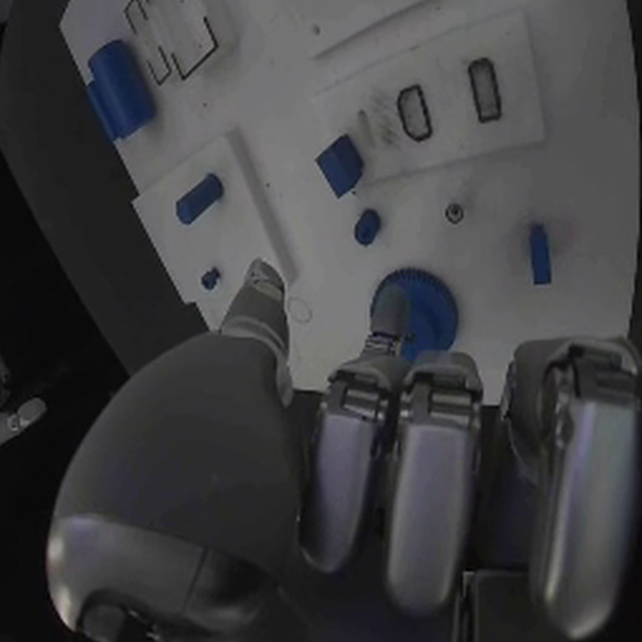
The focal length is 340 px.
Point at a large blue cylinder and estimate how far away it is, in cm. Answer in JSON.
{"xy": [114, 91], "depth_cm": 22.5}
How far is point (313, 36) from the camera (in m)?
0.159
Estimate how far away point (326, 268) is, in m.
0.258
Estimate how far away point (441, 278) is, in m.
0.208
